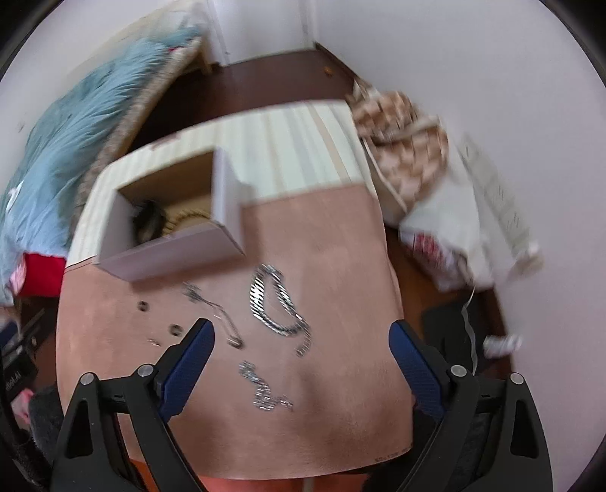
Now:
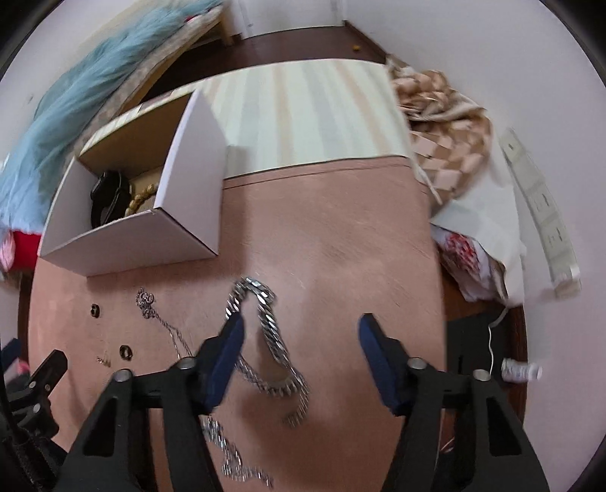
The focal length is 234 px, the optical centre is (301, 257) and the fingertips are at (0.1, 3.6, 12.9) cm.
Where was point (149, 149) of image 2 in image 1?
[178, 185]
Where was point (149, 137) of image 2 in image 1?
[179, 177]
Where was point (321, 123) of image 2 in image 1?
[302, 163]
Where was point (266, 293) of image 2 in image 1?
[277, 273]
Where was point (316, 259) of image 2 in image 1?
[306, 250]
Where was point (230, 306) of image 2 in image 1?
[256, 283]
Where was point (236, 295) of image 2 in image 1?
[259, 276]
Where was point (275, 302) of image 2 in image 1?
[284, 278]
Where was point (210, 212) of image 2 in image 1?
[237, 227]
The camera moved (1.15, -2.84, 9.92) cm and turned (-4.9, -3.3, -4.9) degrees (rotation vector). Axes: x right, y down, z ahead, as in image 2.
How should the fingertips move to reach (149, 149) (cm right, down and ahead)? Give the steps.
Match in image 1: (178, 185)
Lens distortion: too large to triangulate
Depth by eye ≈ 17.6 cm
Right of the camera ≈ -15.0 cm
Down from the camera ≈ -10.6 cm
Offset = (right, down, depth) − fingertips = (-15.0, -10.6, 17.6) − (0.1, 3.6, 12.9) = (-15.1, -14.2, 4.7) cm
Between the fingers? no
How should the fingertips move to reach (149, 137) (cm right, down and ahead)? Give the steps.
Match in image 1: (179, 177)
Lens distortion: too large to triangulate
Depth by eye ≈ 16.4 cm
Right of the camera ≈ -14.3 cm
Down from the camera ≈ -11.3 cm
Offset = (right, down, depth) − fingertips = (-14.3, -11.3, 16.4) − (0.1, 3.6, 12.9) = (-14.4, -14.9, 3.5) cm
Between the fingers? no
